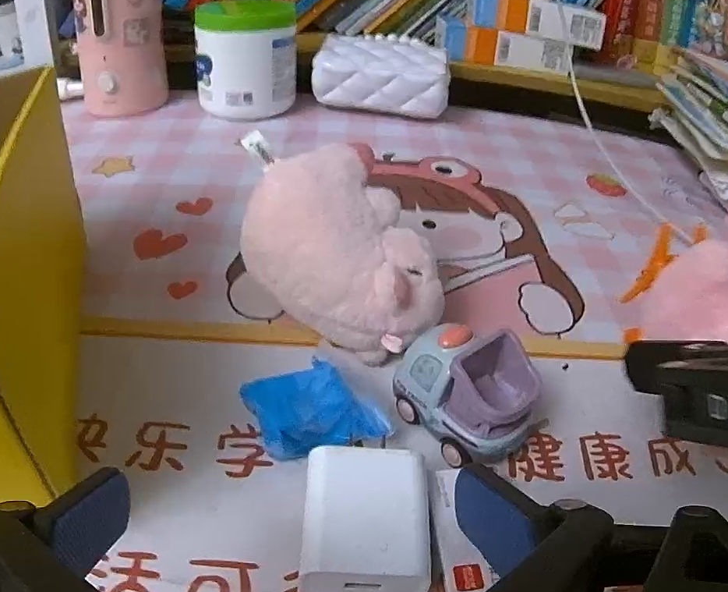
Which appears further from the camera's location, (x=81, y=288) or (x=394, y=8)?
(x=394, y=8)

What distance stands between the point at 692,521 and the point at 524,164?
0.434 m

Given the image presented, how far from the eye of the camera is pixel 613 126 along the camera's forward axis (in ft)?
1.974

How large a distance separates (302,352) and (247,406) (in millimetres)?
58

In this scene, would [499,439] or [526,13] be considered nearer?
[499,439]

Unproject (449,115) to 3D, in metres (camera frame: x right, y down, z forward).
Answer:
(0.087, -0.179, 0.557)

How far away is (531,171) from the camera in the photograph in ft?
1.554

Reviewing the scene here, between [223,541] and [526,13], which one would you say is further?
[526,13]

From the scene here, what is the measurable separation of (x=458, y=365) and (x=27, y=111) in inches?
8.17

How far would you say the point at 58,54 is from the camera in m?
0.552

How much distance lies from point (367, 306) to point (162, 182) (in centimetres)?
23.0

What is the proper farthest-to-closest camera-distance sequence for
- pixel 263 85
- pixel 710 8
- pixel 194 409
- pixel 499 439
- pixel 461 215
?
pixel 710 8
pixel 263 85
pixel 461 215
pixel 194 409
pixel 499 439

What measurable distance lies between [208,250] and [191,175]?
104 millimetres

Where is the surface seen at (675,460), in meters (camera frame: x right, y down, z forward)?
(0.154, 0.077, 0.248)

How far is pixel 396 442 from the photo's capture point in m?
0.245

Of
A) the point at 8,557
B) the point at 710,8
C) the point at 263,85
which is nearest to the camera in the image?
the point at 8,557

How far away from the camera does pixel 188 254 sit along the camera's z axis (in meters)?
0.338

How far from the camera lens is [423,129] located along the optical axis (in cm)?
52.3

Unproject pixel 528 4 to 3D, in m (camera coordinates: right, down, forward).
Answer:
(0.180, -0.308, 0.545)

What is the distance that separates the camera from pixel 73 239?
29.2 cm

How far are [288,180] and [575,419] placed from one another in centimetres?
17.7

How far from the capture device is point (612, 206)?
0.443 metres

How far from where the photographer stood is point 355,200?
0.269m
